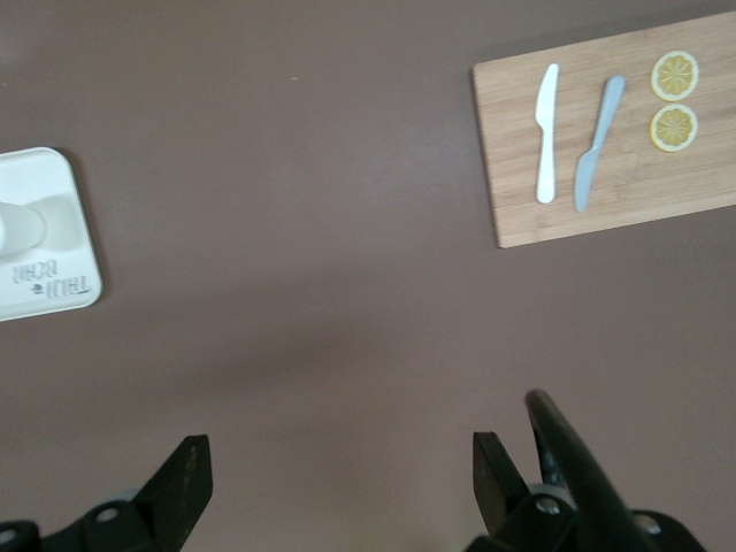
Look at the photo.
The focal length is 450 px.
What depth would a depth sensor at the camera report for the spot at pixel <690, 378>? [cm] Answer in JSON.
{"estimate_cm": 63}
The spot at pixel <480, 89> or the spot at pixel <246, 515>: which one is farther away from the camera? Answer in JSON.
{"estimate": "spot at pixel <246, 515>"}
I want to know how far the spot at pixel <551, 240> is from the camera. [cm] Answer in JSON.
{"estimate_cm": 60}
Quick check: how far is the spot at pixel <145, 145> from the spot at pixel <690, 378>? [cm] Answer in JSON.
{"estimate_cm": 82}
What distance is the spot at pixel <511, 119> from the camera at? [cm] Answer in JSON.
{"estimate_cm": 56}
How far into the scene is the spot at pixel <145, 145>, counting from the camera? [cm] Answer in JSON.
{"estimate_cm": 59}
depth of the spot at pixel <482, 393>
[cm] Answer in JSON.
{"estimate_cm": 64}
In the actual world, the spot at pixel <480, 89> is how far from the spot at pixel <551, 240>? [cm] Answer in JSON.
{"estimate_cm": 22}
